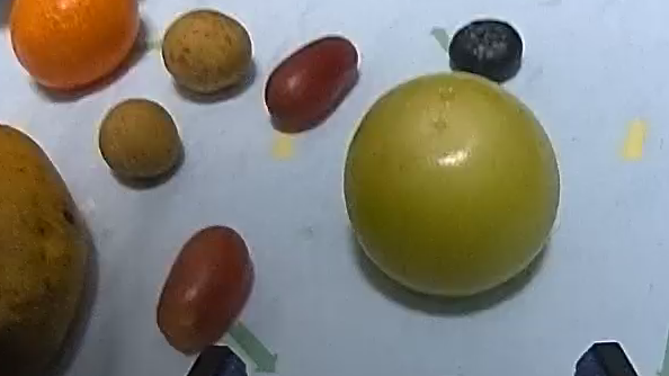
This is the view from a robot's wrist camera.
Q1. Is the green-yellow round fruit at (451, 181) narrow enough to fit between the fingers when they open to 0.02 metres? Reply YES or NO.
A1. NO

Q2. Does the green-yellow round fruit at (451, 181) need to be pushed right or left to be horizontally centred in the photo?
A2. left

